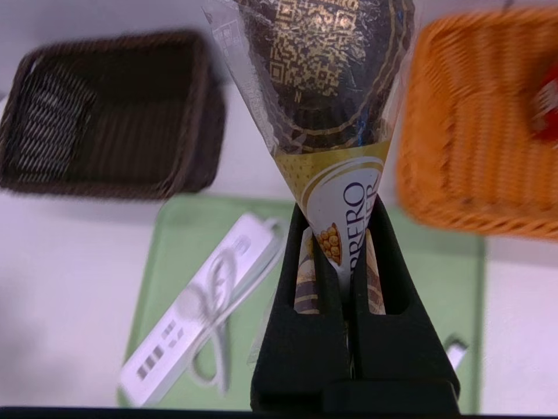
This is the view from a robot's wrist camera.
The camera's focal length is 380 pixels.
Judging from the image, the dark brown basket near 110,134 is about 29.1 cm long.
The range from the camera to the green tray near 443,254 is 36.9 cm.
From where the picture was taken, the orange basket near 492,182 is about 36.6 cm away.
From where the picture was taken, the white power strip near 156,364 is about 40.4 cm away.
The picture puts the dark brown basket near 110,134 at a depth of 54.9 cm.
